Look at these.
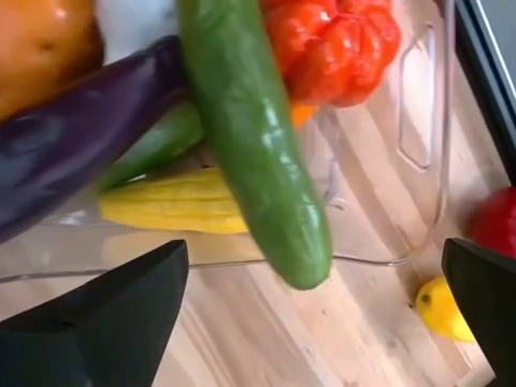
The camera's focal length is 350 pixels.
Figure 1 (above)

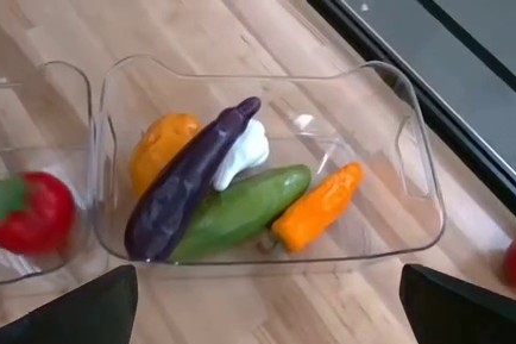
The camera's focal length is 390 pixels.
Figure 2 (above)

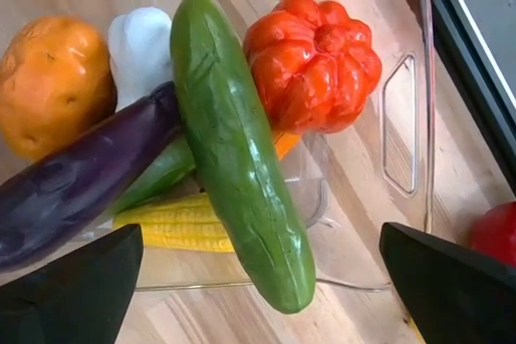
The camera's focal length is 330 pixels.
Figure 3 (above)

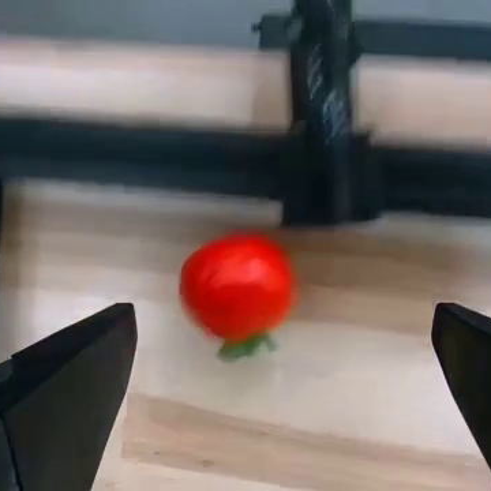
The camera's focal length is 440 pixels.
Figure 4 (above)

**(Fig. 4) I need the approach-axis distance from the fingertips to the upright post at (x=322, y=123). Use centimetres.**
1.7

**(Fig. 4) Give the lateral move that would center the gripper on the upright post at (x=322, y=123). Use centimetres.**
0.8 to the right

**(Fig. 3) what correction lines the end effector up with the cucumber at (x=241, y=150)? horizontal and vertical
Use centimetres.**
0.8 to the left and 1.6 up

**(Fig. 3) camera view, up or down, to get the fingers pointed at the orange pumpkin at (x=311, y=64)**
up

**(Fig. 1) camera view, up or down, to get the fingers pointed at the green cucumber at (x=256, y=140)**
up

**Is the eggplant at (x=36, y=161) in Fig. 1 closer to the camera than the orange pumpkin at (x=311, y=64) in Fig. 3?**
yes

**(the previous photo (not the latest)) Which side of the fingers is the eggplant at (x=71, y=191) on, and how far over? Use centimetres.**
9.5 to the left

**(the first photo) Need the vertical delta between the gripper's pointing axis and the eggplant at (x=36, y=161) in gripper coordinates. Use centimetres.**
1.8 up

